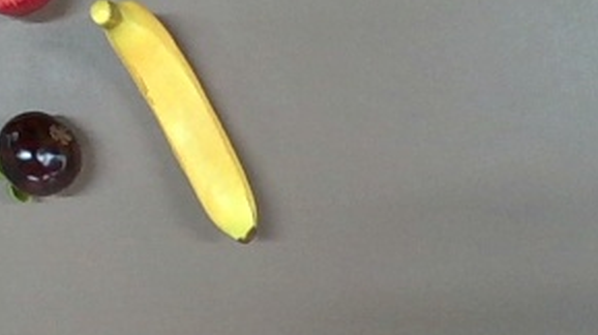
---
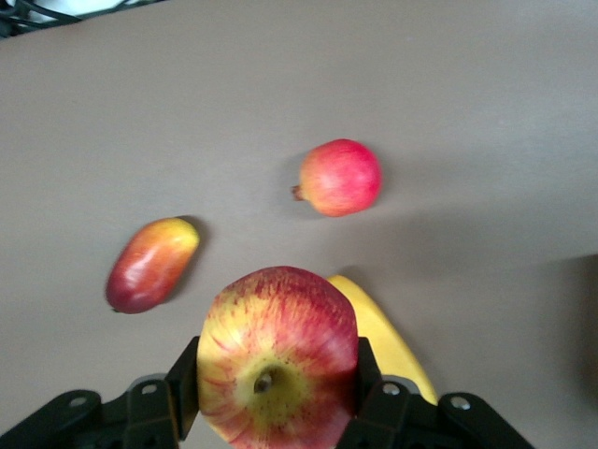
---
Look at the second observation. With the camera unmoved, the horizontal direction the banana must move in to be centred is left.
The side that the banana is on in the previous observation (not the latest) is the left.
